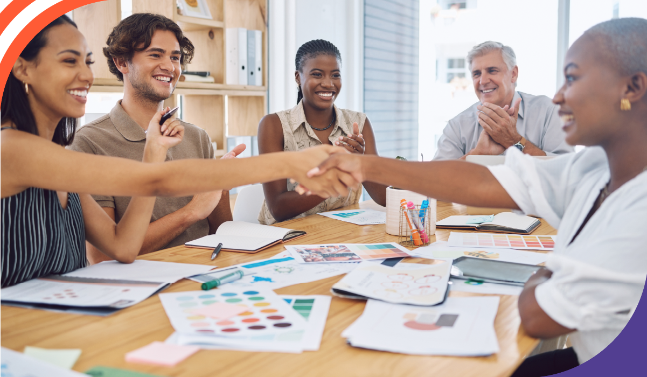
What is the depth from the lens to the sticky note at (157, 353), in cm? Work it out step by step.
Edge pixels: (125, 358), (199, 348)
True size parallel to the image plane ≈ 12.3 cm
Apparent size = √((199 − 125)² + (358 − 348)²) = 75 px
Focal length ≈ 500 px
Depth = focal length × true size ÷ apparent size = 500 × 12.3 ÷ 75 = 82.0 cm
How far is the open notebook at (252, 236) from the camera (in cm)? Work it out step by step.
Edge pixels: (185, 245), (305, 233)
True size parallel to the image plane ≈ 39.0 cm
Apparent size = √((305 − 185)² + (245 − 233)²) = 121 px
Depth = focal length × true size ÷ apparent size = 500 × 39.0 ÷ 121 = 161.2 cm
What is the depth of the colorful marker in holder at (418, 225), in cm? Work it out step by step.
Edge pixels: (407, 201), (428, 243)
True size parallel to the image plane ≈ 14.4 cm
Apparent size = √((428 − 407)² + (243 − 201)²) = 47 px
Depth = focal length × true size ÷ apparent size = 500 × 14.4 ÷ 47 = 153.2 cm
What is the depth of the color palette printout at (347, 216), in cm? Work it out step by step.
Edge pixels: (323, 215), (384, 212)
True size parallel to the image plane ≈ 25.0 cm
Apparent size = √((384 − 323)² + (215 − 212)²) = 61 px
Depth = focal length × true size ÷ apparent size = 500 × 25.0 ÷ 61 = 204.9 cm
